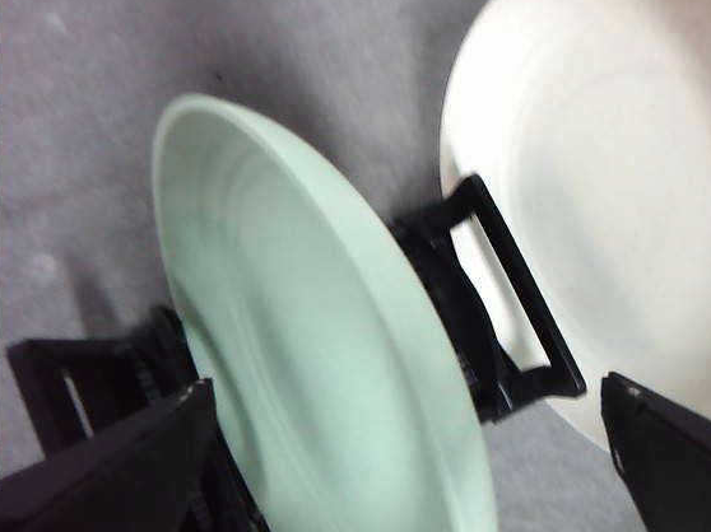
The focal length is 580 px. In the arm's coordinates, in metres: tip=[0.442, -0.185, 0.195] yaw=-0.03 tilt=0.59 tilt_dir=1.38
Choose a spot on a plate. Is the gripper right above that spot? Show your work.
Plate: at (325, 378)
Where the gripper would land: (409, 395)
Error right in the image: about -0.023 m
Error up in the image: about 0.008 m
Image right, in the arm's axes = (cos(yaw), sin(yaw)) = (cos(-0.03), sin(-0.03)) = (1.000, -0.030)
Image up, in the arm's axes = (-sin(yaw), cos(yaw)) = (0.030, 1.000)
Move = error right * image right + error up * image up = -0.023 * (1.000, -0.030) + 0.008 * (0.030, 1.000) = (-0.023, 0.009) m
New position = tip + move = (0.442, -0.185) + (-0.023, 0.009) = (0.419, -0.176) m
Distance to move = sqrt((-0.023)^2 + 0.009^2) = 0.025 m
Lined up (within 0.02 m)? 0.025 >= 0.02, so no
